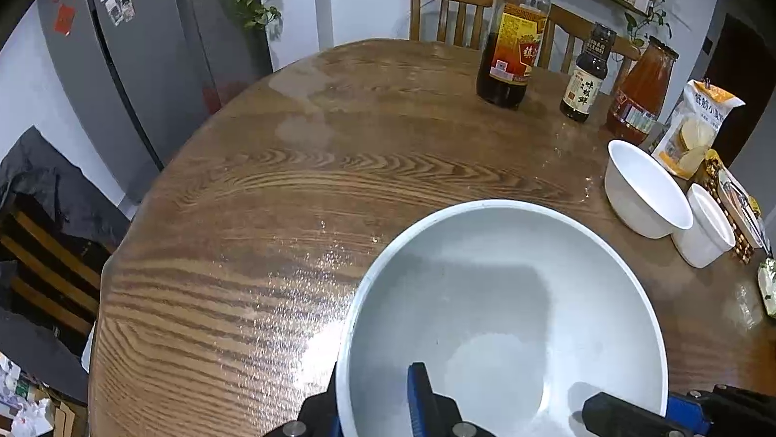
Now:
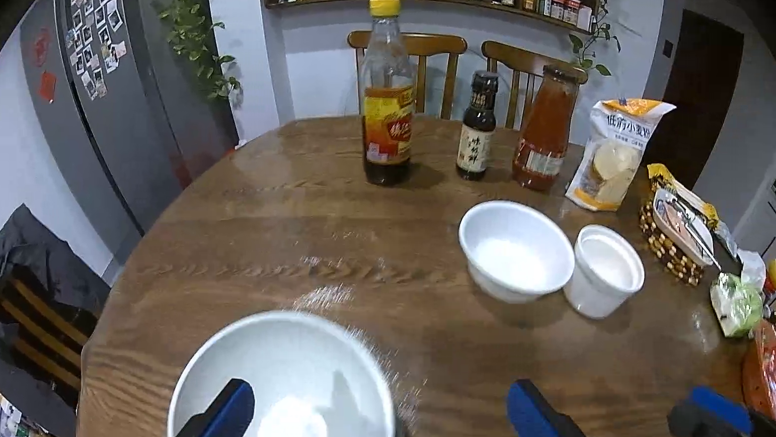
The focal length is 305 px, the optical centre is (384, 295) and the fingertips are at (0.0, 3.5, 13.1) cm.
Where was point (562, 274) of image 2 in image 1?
[687, 219]
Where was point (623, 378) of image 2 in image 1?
[712, 327]
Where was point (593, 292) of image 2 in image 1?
[705, 242]
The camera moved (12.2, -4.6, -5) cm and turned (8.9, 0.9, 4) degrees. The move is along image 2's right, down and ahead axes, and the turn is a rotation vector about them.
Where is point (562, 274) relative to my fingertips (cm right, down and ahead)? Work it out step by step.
Same point in image 1: (687, 219)
Lens distortion: too large to triangulate
Depth ≈ 24.8 cm
Right of the camera ≈ 16.5 cm
Down from the camera ≈ -2.0 cm
From the fingertips = (right, down, depth) - fingertips = (16.5, -2.0, 24.8) - (0.0, 3.5, 13.1) = (16.5, -5.5, 11.7) cm
Between the fingers? no
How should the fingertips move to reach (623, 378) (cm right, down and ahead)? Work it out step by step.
Same point in image 1: (712, 327)
Lens distortion: too large to triangulate
Depth ≈ 22.6 cm
Right of the camera ≈ 23.7 cm
Down from the camera ≈ 8.2 cm
From the fingertips = (right, down, depth) - fingertips = (23.7, 8.2, 22.6) - (0.0, 3.5, 13.1) = (23.7, 4.7, 9.5) cm
Between the fingers? no
